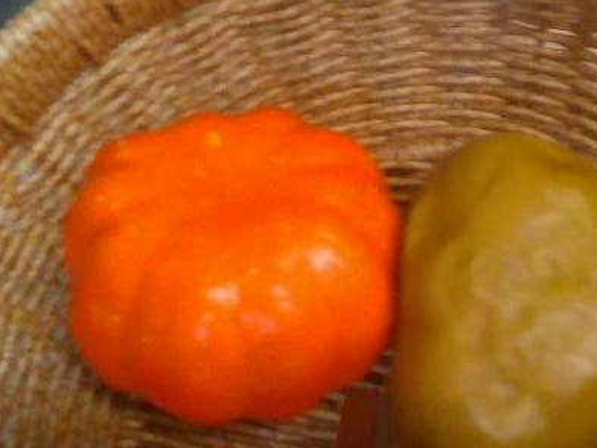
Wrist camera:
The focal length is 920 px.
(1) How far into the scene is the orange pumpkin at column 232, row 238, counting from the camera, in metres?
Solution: 0.193 m
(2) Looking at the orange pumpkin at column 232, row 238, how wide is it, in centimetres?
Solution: 7.2 cm
